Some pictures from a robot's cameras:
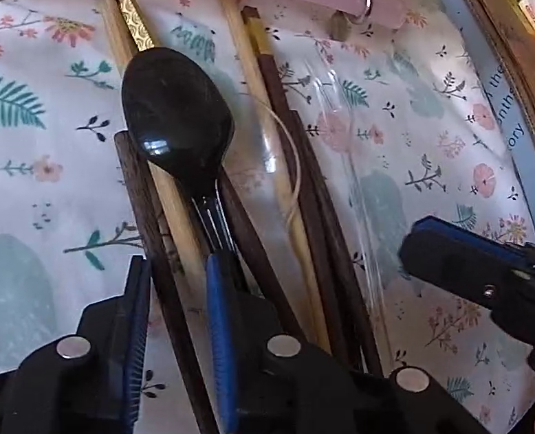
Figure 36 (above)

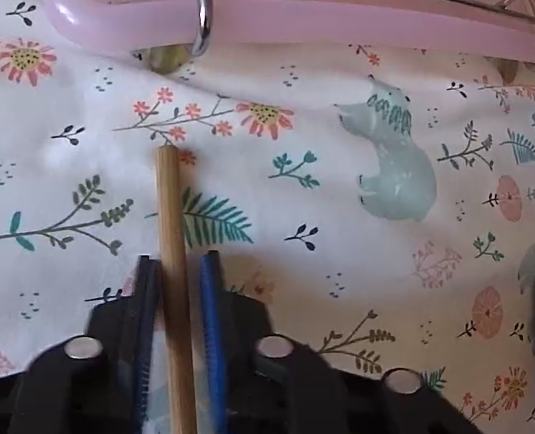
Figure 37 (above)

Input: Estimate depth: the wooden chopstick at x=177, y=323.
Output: around 11.9 cm
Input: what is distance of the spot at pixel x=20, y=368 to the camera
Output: around 10.8 cm
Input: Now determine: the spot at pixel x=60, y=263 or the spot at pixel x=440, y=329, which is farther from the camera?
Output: the spot at pixel x=440, y=329
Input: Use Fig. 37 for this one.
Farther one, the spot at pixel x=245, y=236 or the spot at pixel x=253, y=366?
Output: the spot at pixel x=245, y=236
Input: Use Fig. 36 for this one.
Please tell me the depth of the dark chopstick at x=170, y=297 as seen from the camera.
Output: around 13.3 cm
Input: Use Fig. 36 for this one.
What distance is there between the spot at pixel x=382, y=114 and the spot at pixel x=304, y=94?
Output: around 5.6 cm
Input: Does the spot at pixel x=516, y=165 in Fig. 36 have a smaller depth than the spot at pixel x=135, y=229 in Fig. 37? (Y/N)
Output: N
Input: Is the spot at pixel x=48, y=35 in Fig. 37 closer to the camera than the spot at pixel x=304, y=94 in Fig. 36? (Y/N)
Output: Y
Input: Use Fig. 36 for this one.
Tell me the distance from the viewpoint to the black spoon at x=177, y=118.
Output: around 13.1 cm
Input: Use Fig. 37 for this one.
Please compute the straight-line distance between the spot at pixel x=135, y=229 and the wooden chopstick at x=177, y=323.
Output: around 3.2 cm
